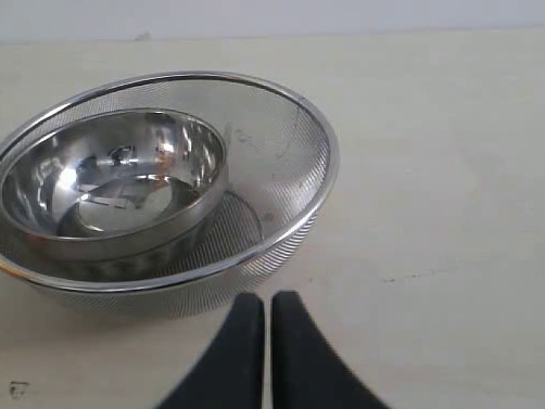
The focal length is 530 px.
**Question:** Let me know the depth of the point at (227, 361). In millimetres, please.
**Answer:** Depth: 86mm.

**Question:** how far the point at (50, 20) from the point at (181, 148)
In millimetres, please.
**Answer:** Around 373mm, point to point.

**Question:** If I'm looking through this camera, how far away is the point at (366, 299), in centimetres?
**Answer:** 29.5cm or so.

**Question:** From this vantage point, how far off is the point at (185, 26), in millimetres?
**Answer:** 596mm.

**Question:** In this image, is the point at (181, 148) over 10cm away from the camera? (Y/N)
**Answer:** Y.

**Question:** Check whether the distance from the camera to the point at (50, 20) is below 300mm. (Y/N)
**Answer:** N.

